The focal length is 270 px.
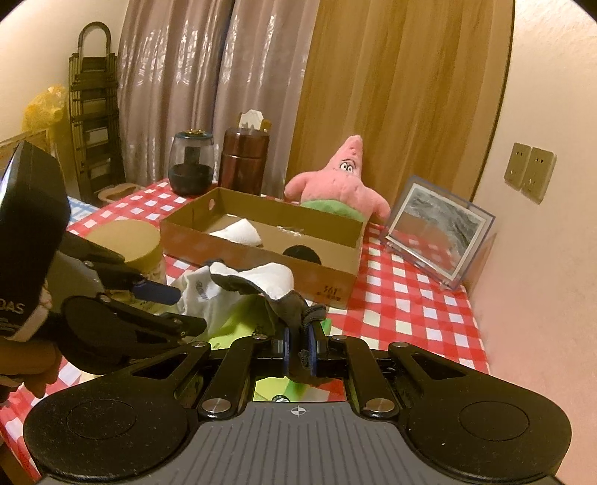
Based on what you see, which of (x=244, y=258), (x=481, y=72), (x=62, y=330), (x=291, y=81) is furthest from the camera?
(x=291, y=81)

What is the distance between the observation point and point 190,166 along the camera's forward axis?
64.4 centimetres

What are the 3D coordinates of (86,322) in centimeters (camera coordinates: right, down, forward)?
(-11.3, 3.4, 11.4)

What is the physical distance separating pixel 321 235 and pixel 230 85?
4.504 ft

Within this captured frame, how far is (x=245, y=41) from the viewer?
127.5 cm

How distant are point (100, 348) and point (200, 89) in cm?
176.6

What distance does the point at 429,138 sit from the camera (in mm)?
584

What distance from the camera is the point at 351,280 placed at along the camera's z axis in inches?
15.24

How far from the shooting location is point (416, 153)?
2.006ft

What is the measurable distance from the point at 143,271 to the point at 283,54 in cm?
155.5

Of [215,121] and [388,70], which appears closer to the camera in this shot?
[388,70]

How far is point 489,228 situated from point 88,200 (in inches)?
95.25

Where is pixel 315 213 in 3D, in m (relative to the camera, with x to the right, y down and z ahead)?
(0.037, -0.092, 0.574)

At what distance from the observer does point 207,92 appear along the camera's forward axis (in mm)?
1436

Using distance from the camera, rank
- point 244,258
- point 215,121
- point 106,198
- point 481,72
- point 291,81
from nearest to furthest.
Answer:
1. point 244,258
2. point 481,72
3. point 291,81
4. point 215,121
5. point 106,198

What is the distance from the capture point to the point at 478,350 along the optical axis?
0.369 m

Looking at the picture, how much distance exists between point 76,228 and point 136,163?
71.50 inches

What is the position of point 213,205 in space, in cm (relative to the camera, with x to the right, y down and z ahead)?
(-18.8, -11.6, 59.3)

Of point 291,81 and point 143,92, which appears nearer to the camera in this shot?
point 291,81

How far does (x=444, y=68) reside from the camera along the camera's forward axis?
483mm

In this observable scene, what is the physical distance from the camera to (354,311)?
1.358ft

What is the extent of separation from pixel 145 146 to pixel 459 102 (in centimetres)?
206.8
